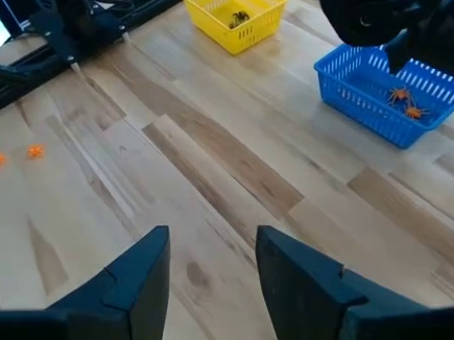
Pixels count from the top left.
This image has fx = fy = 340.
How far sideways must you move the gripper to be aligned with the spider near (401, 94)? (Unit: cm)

Right 27 centimeters.

